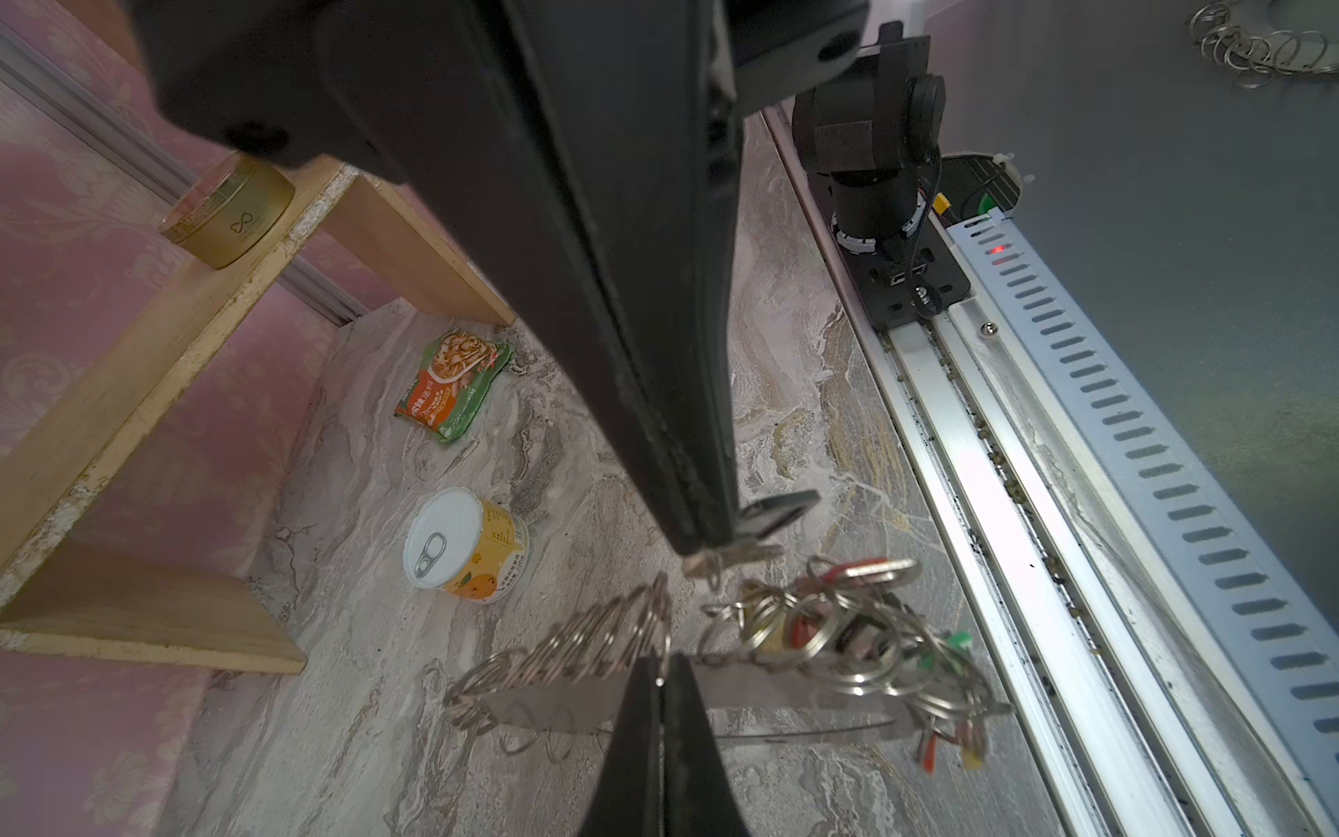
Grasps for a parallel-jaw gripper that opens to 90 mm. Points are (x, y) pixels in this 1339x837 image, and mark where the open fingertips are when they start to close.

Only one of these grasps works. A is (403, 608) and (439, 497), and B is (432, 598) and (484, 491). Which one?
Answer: B

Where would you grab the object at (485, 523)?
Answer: [[442, 606], [494, 493]]

